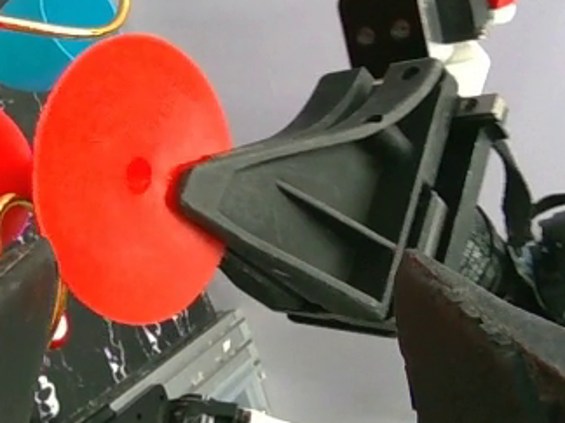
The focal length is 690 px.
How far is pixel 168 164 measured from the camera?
183 mm

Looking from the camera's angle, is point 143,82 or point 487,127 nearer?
point 143,82

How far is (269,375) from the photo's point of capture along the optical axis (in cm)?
88.4

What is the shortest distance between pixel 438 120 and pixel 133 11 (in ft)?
2.173

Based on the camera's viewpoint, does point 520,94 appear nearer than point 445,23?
No

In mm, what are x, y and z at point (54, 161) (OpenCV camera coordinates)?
(-50, -11, 148)

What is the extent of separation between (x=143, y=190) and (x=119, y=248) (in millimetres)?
18

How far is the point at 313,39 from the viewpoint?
2.422 feet

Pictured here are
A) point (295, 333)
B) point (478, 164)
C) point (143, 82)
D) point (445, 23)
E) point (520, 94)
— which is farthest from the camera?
point (295, 333)

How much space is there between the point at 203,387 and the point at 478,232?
0.566 m

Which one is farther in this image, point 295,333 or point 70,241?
point 295,333

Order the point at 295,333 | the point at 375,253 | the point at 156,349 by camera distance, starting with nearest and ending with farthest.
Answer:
the point at 375,253
the point at 156,349
the point at 295,333

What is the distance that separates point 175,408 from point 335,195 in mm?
389

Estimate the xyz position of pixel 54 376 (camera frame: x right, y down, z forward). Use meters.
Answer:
(-0.201, 0.146, 0.598)

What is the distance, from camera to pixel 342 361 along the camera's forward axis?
32.82 inches

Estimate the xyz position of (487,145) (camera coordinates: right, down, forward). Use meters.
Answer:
(0.075, -0.025, 0.257)

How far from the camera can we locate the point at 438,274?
12.6cm

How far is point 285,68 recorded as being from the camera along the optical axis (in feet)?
2.496

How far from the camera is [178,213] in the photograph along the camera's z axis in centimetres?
18.7

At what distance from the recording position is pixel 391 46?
0.973 feet

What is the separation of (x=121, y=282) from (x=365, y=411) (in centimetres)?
72.1

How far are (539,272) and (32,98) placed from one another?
0.525 m

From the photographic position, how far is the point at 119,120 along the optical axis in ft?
0.543
